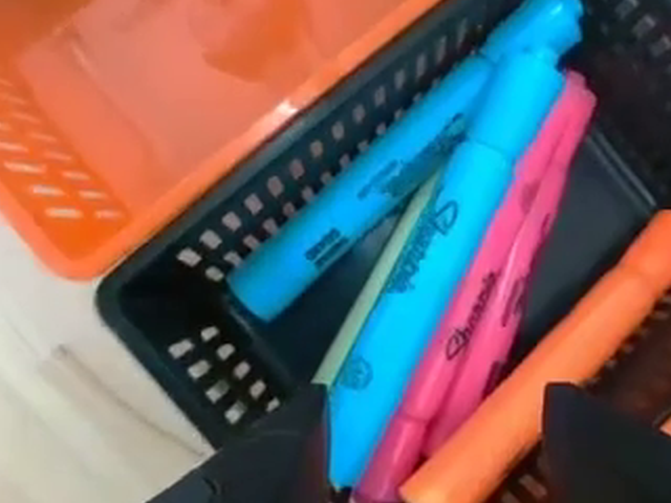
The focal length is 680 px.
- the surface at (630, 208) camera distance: 21.0 cm
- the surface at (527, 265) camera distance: 18.9 cm
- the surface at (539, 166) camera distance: 18.0 cm
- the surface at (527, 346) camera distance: 20.6 cm
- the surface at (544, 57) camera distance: 16.8 cm
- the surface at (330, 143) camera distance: 17.0 cm
